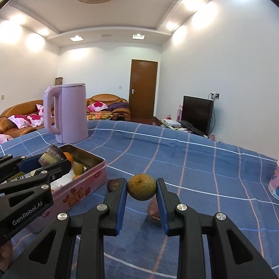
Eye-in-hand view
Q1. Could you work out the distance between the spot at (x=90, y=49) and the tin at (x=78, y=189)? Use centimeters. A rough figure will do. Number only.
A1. 481

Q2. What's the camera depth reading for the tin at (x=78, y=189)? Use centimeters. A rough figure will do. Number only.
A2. 19

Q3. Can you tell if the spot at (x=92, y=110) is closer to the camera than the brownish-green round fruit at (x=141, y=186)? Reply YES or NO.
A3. NO

